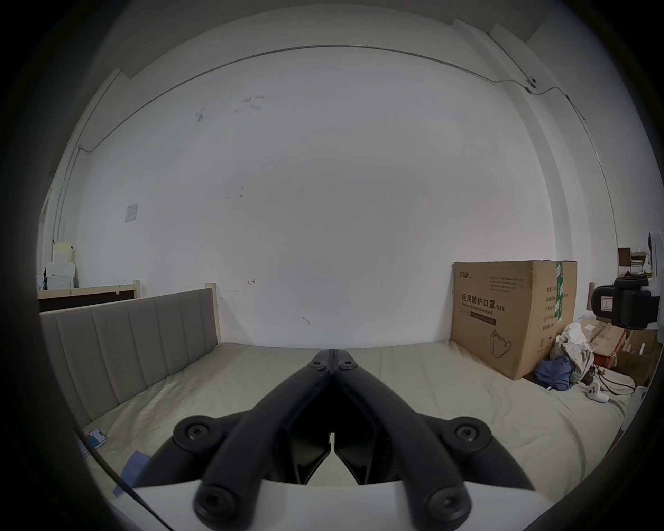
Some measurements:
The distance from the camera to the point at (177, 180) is 1133 millimeters.
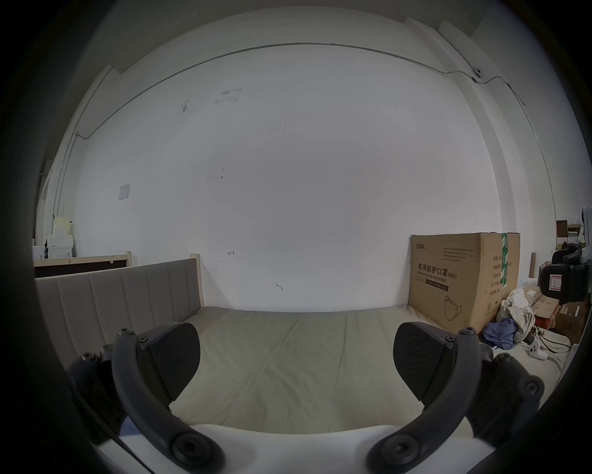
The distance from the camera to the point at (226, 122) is 1169 millimeters.
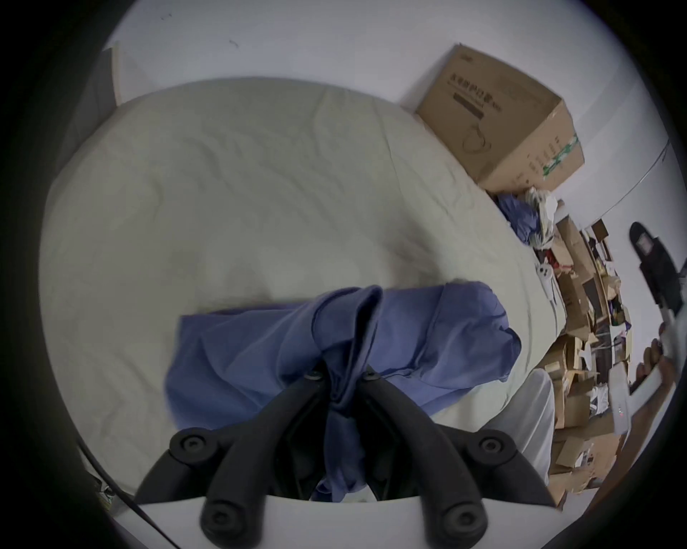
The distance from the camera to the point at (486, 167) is 538 millimeters.
